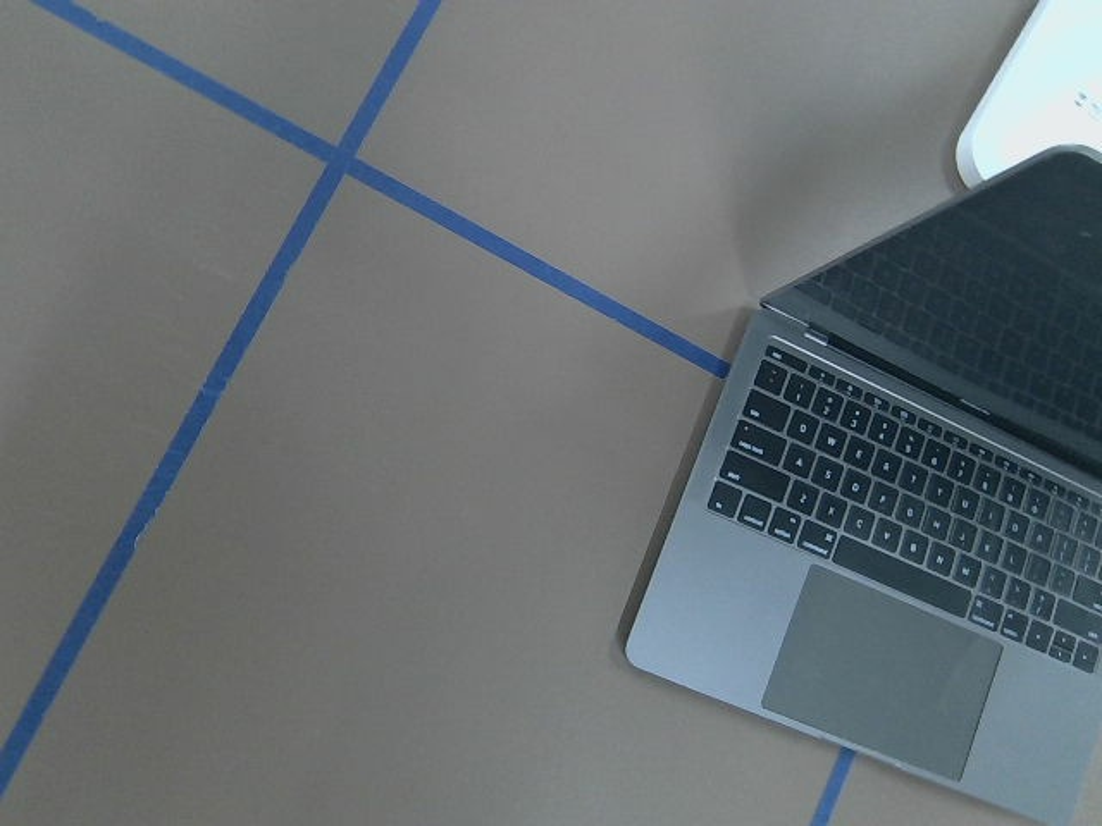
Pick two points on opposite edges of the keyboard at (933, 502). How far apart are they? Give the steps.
Real span ≈ 10.1 cm
Opposite edges: (896, 590), (962, 436)
Span in the image = √((962 - 896)² + (590 - 436)²) = 168 px
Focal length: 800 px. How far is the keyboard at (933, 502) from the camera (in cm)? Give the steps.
Distance = focal length · real span / span in the image = 800 · 10.1 / 168 = 48.1 cm
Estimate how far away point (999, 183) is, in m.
0.285
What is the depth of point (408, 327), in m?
0.422
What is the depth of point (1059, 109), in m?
0.499
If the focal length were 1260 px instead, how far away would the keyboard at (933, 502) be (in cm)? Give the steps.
Distance = focal length · real span / span in the image = 1260 · 10.1 / 168 = 75.8 cm
